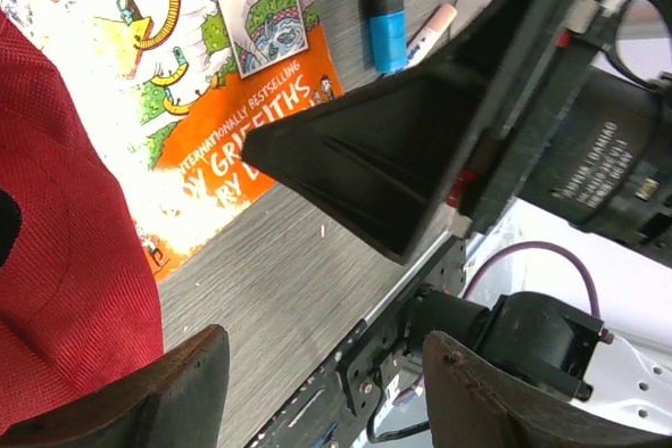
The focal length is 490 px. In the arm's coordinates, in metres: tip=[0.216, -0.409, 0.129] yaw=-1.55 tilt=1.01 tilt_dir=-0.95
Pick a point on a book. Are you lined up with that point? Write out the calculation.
Book: pixel (185, 71)
Spot straight below the gripper: (158, 274)
Gap right in the picture ≈ 0.020 m
Gap up in the picture ≈ 0.077 m
Picture right, in the arm's axes = (cos(yaw), sin(yaw)) = (cos(-1.55), sin(-1.55)) = (0.021, -1.000)
Picture up, in the arm's axes = (-sin(yaw), cos(yaw)) = (1.000, 0.021)
Move = gap right × picture right + gap up × picture up = 0.020 × (0.021, -1.000) + 0.077 × (1.000, 0.021) = (0.077, -0.018) m
New position = tip + move = (0.216, -0.409) + (0.077, -0.018) = (0.293, -0.427) m
Length of the move = √(0.077² + (-0.018)²) = 0.079 m
Lined up (within 0.02 m)? 0.079 ≥ 0.02, so no
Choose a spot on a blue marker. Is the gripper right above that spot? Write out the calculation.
Blue marker: pixel (380, 22)
Spot straight below the gripper: (158, 274)
Gap right in the picture ≈ 0.169 m
Gap up in the picture ≈ 0.106 m
Picture right, in the arm's axes = (cos(yaw), sin(yaw)) = (cos(-1.55), sin(-1.55)) = (0.021, -1.000)
Picture up, in the arm's axes = (-sin(yaw), cos(yaw)) = (1.000, 0.021)
Move = gap right × picture right + gap up × picture up = 0.169 × (0.021, -1.000) + 0.106 × (1.000, 0.021) = (0.110, -0.167) m
New position = tip + move = (0.216, -0.409) + (0.110, -0.167) = (0.326, -0.576) m
Length of the move = √(0.110² + (-0.167)²) = 0.200 m
Lined up (within 0.02 m)? 0.200 ≥ 0.02, so no
